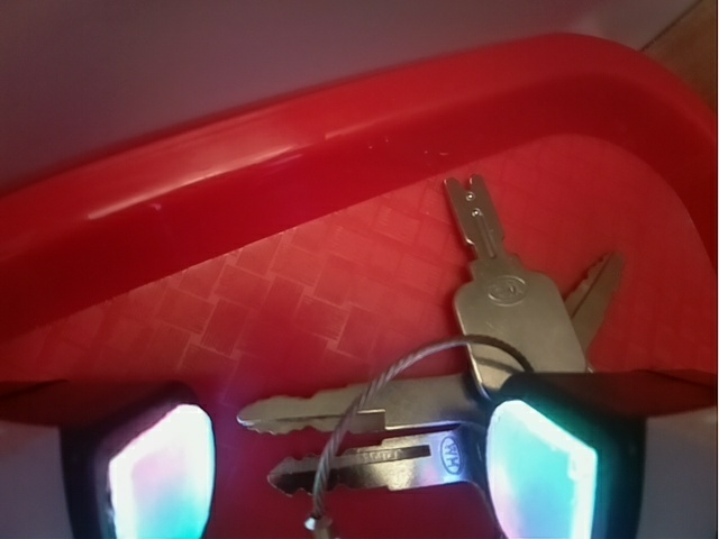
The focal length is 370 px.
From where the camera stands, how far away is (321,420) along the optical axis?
78 mm
